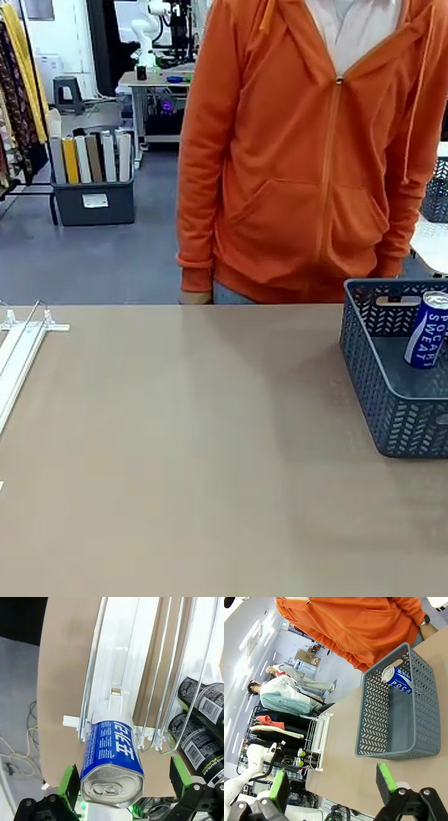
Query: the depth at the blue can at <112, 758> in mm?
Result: 118 mm
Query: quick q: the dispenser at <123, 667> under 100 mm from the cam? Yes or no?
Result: no
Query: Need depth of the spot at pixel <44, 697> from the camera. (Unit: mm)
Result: 239 mm
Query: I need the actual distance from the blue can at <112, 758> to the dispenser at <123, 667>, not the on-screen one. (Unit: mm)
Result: 138 mm
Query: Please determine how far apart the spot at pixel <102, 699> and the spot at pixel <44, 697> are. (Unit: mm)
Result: 87 mm
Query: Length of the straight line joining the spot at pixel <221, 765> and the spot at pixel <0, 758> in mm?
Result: 1760 mm
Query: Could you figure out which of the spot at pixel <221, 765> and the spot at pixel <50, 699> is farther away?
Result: the spot at pixel <50, 699>
